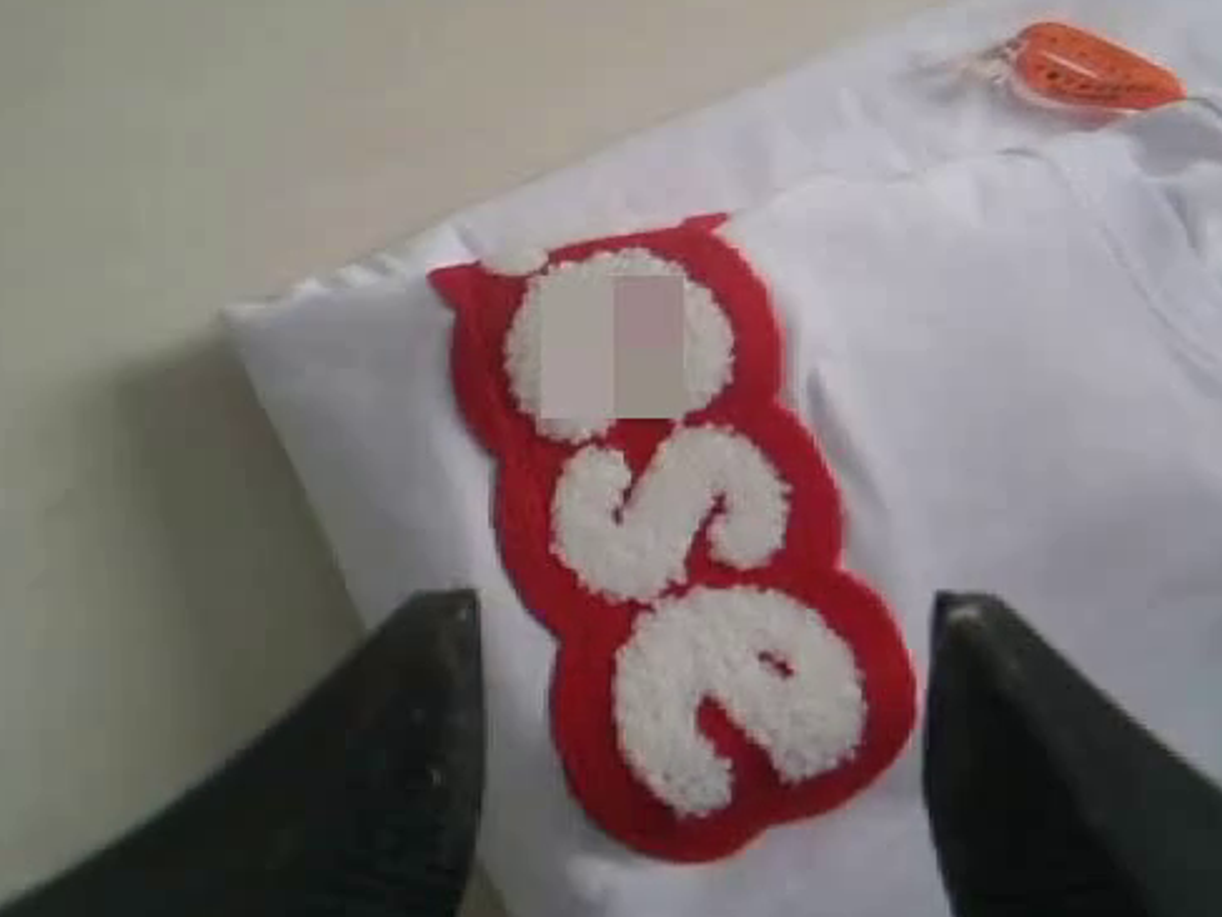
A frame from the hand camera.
true length of the orange tag: 51 mm
the orange tag/the red logo farther from lens: the orange tag
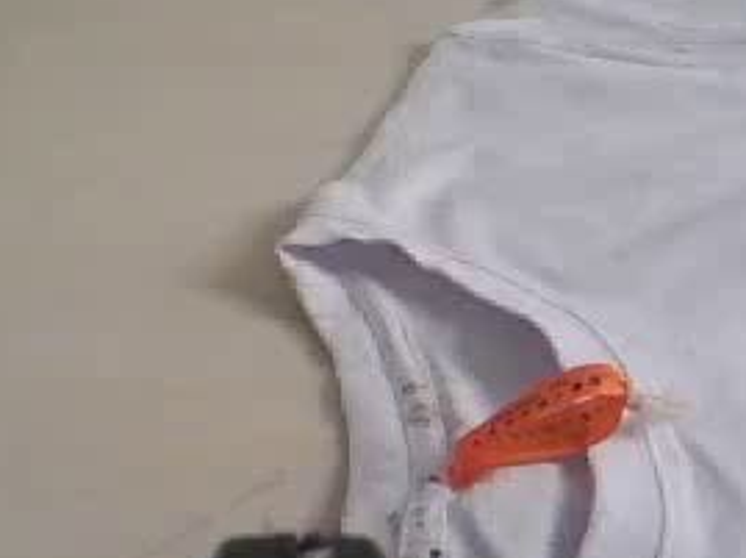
true length of the orange toy carrot: 52 mm
